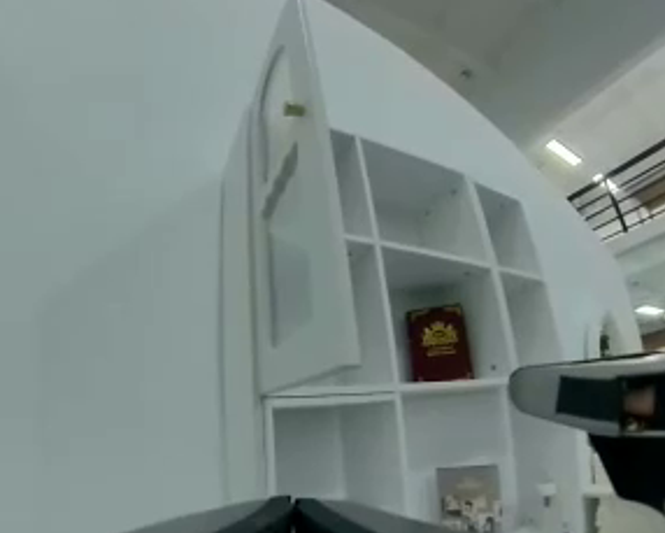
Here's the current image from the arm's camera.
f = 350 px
For this image, is the surface at column 52, row 205 less than 50 centimeters away from the camera?
Answer:
no
Q: distance between the surface at column 245, row 94 and the surface at column 296, row 520? Measure in cm.
Answer:
132.5 centimeters
distance from camera to the surface at column 531, row 115? Measure in cm.
Answer:
491.2 centimeters
From this vantage point, how far off is the surface at column 296, row 520? Measure in cm.
Answer:
8.8 centimeters
The surface at column 245, row 94: more than 220 centimeters from the lens or not?
Answer:
no
distance from camera to the surface at column 215, row 61? Measure in cm.
Answer:
119.2 centimeters
